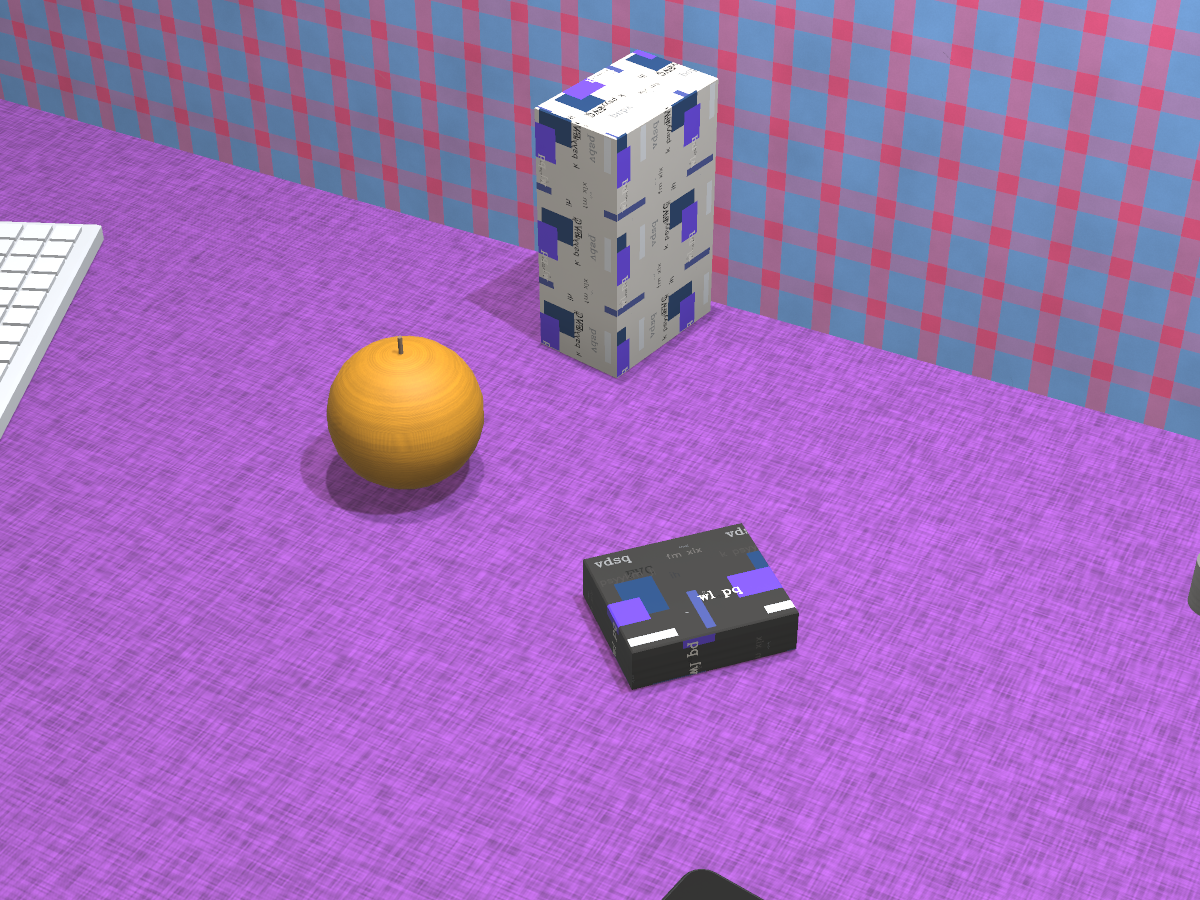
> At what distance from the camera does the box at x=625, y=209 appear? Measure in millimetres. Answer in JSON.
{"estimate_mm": 1101}
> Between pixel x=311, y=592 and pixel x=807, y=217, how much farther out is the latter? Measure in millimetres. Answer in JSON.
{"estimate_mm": 351}
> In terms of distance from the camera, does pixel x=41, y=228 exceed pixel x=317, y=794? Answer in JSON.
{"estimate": true}
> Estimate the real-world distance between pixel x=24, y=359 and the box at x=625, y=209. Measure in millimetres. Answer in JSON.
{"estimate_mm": 361}
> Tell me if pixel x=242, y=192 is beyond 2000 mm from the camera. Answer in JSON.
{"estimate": false}
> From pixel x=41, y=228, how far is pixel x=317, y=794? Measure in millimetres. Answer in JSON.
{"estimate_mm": 520}
